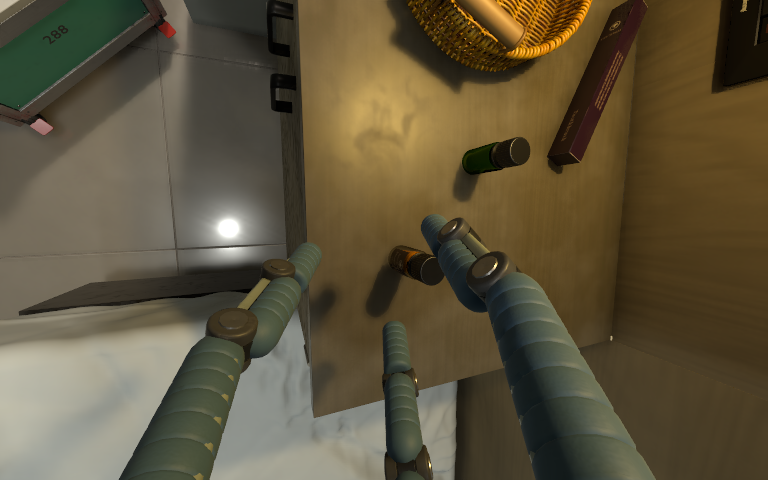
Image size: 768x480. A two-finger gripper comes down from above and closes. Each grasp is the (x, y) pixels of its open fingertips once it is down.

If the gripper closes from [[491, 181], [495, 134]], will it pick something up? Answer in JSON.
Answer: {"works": true}

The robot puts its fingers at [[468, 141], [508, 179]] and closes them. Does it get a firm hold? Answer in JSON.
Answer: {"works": true}

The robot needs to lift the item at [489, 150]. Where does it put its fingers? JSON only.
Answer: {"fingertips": [[488, 131], [495, 182]]}

